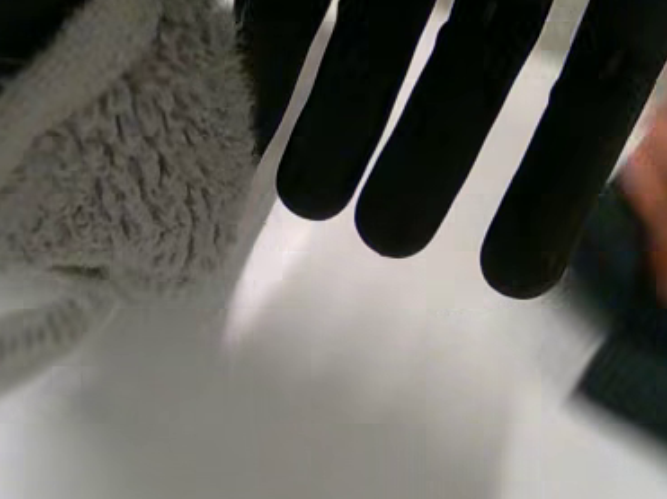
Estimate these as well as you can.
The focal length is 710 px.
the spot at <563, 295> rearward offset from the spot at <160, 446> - 0.12 metres.
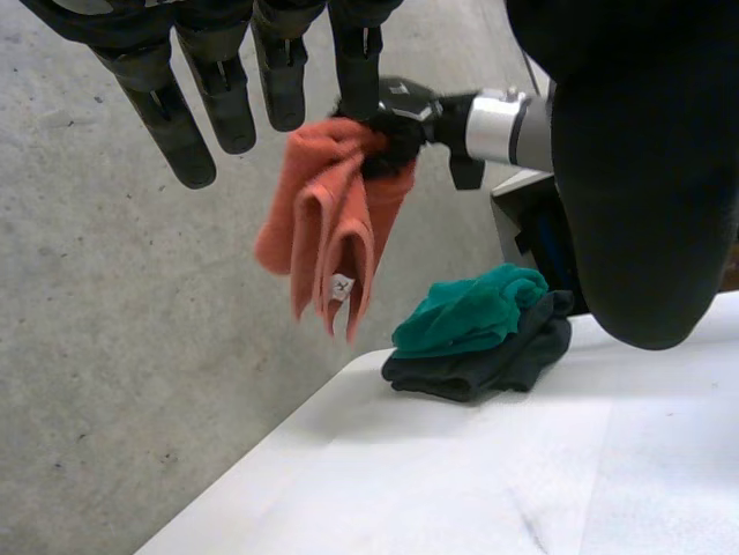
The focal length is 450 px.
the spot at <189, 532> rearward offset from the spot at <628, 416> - 0.14 metres.
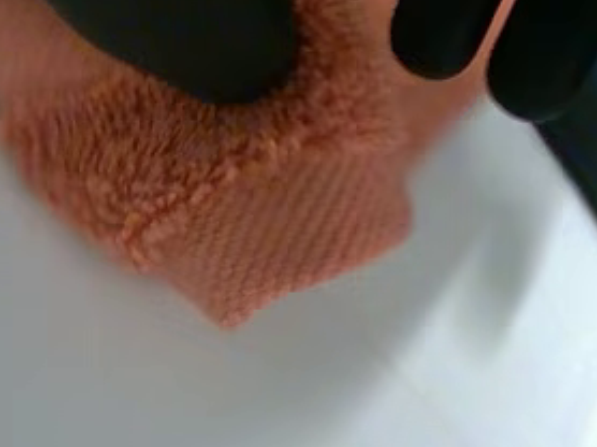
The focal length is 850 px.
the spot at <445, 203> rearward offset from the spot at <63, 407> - 0.06 metres.
